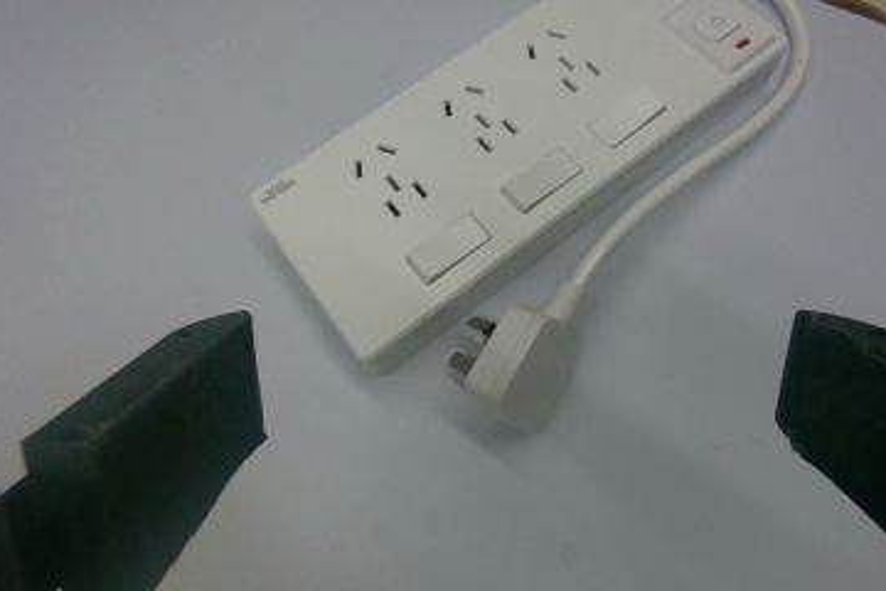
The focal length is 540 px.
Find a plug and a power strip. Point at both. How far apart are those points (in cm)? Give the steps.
Plug: at (515, 375), depth ≈ 16.7 cm
Power strip: at (419, 210), depth ≈ 20.2 cm
Offset across the image ≈ 6.6 cm
Depth offset = 20.2 − 16.7 = 3.5 cm
Straight-line distance = √(offset across the image² + depth offset²) = √(6.6² + 3.5²) = 7.5 cm
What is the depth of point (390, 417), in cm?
20.1
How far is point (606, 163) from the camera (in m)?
0.202
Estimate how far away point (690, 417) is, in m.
0.192
